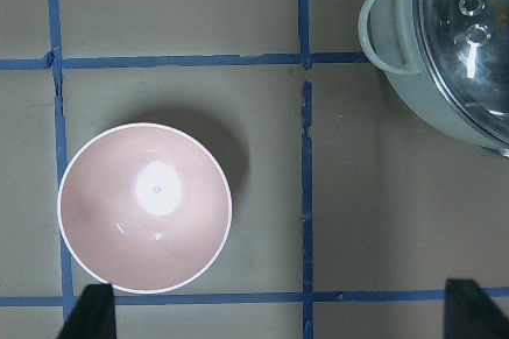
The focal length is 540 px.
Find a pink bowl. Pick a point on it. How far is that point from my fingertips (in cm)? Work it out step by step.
Where the fingertips would meet: pixel (275, 296), depth ≈ 16.0 cm
Pink bowl: pixel (143, 199), depth ≈ 52.6 cm
Ahead = object depth - fingertip depth = 52.6 - 16.0 = 36.6 cm
Right of the fingertips ≈ -10.0 cm
Down from the fingertips ≈ 3.7 cm
Straight-line distance = √(ahead² + right² + down²) = √(36.6² + (-10.0)² + 3.7²) = 38.1 cm
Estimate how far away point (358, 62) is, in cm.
51.9
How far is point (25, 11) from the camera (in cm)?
51.5
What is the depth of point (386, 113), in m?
0.523
